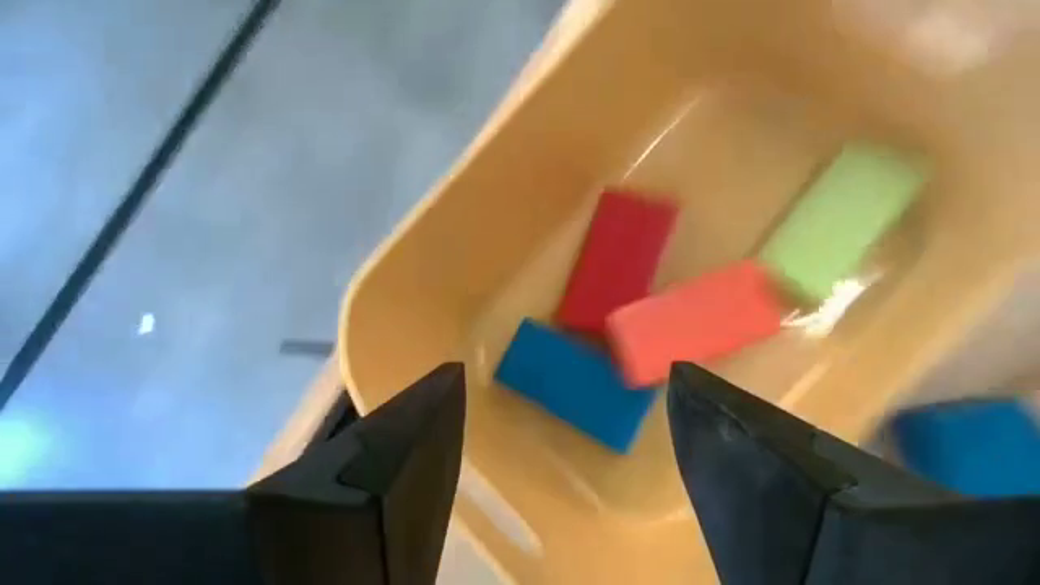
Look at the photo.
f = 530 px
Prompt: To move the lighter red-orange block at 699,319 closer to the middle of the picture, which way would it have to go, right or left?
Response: left

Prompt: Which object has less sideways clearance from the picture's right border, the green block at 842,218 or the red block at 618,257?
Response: the green block

